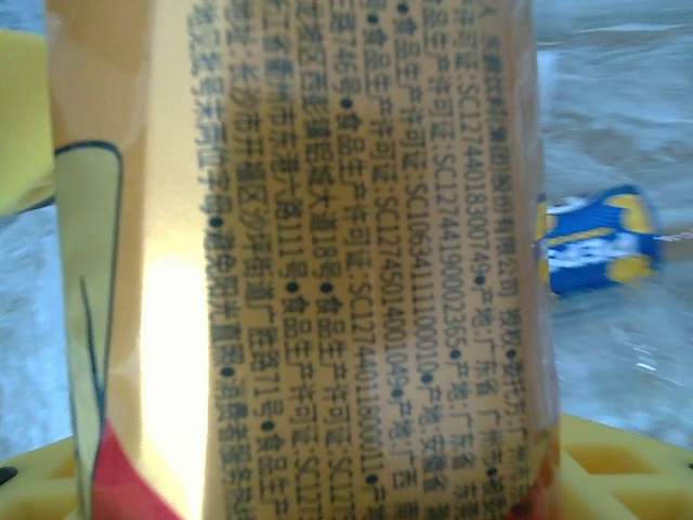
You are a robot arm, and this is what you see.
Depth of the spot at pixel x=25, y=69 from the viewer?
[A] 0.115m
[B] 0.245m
A
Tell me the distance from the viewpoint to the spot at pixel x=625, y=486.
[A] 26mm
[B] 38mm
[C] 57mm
C
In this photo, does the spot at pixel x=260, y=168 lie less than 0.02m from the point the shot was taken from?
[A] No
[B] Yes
A
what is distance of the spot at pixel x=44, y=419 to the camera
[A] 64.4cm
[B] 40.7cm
B
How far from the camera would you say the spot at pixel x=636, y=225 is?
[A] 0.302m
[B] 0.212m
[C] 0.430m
B
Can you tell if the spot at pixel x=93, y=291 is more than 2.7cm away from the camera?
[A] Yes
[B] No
A
